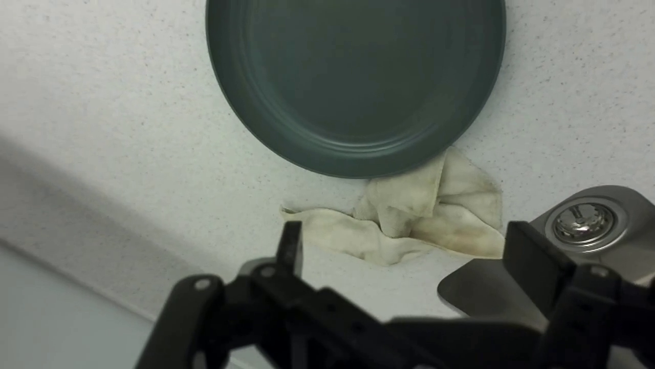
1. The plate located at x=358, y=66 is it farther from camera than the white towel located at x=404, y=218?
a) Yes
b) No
b)
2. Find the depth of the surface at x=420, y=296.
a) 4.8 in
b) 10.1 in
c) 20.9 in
c)
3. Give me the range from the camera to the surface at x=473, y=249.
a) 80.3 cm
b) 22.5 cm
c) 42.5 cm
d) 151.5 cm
c)
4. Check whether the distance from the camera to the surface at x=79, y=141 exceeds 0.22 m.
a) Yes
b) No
a)
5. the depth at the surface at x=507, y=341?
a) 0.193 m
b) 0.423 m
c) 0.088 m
c)
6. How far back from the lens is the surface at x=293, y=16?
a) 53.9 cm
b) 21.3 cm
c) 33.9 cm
c)
